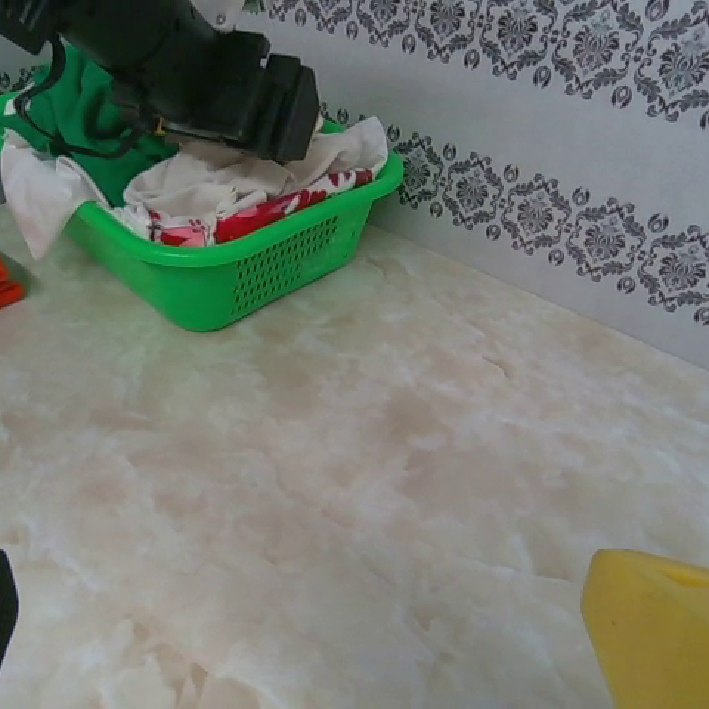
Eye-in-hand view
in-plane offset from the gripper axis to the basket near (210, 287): left by 6.1 centimeters, down by 6.1 centimeters
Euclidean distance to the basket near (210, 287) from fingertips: 33.8 centimeters
